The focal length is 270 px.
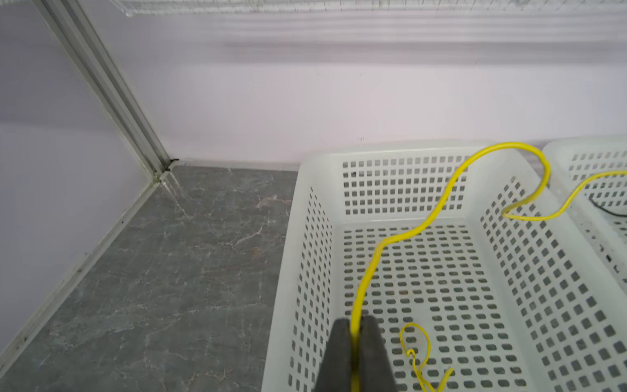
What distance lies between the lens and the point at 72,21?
1.341ft

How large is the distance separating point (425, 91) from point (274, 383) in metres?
0.37

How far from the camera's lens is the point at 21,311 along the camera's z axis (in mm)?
410

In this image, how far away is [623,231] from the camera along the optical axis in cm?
31.1

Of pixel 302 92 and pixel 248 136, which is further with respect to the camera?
pixel 248 136

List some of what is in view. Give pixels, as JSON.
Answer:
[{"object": "yellow cable", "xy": [417, 230]}]

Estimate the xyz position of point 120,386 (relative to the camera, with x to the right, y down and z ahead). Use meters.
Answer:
(-0.188, 0.176, 0.314)

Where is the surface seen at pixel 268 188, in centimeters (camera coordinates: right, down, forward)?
(-7.1, -1.3, 47.3)

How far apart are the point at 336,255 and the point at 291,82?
25.0 centimetres

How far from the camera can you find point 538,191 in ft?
0.84

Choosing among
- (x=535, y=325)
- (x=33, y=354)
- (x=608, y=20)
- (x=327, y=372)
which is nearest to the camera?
(x=327, y=372)

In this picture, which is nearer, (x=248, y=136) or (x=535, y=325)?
(x=535, y=325)

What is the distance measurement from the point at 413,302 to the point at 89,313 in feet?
1.25

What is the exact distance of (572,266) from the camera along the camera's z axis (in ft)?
0.70

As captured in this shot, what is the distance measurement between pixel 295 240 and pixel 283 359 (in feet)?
0.30

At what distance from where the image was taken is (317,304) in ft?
0.91

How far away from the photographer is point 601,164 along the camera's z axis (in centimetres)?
29.8

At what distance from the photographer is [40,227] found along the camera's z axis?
1.382 feet
